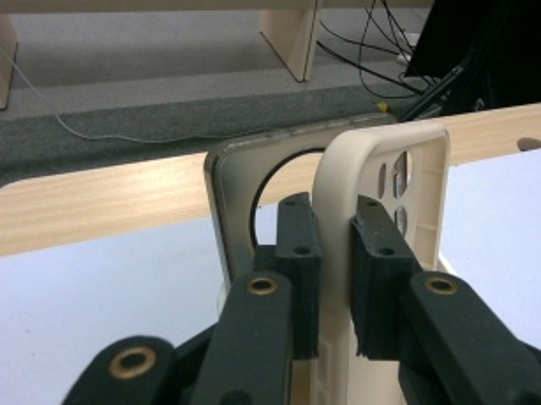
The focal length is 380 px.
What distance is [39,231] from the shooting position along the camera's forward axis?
30.7 cm

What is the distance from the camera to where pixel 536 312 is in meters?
0.26

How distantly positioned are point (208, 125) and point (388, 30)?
1.09m

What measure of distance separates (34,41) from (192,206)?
6.378ft

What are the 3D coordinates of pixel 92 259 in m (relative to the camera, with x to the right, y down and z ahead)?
(-0.121, 0.039, 0.269)

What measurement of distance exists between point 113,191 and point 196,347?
0.30 meters

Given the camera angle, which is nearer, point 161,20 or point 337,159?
point 337,159

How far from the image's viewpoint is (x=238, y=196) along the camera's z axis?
0.13 meters

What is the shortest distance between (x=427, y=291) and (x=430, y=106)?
155.9 centimetres

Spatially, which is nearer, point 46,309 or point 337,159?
point 337,159

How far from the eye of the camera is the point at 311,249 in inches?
3.17

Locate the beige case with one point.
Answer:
[379,150]

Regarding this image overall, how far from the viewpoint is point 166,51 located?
1.85 meters

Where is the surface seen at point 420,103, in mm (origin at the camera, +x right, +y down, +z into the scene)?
(571, -379, 1414)

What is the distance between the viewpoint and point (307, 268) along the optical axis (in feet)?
0.26

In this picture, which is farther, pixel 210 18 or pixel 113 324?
pixel 210 18

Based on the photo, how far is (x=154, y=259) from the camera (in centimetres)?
27.2

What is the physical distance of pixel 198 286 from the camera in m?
0.26
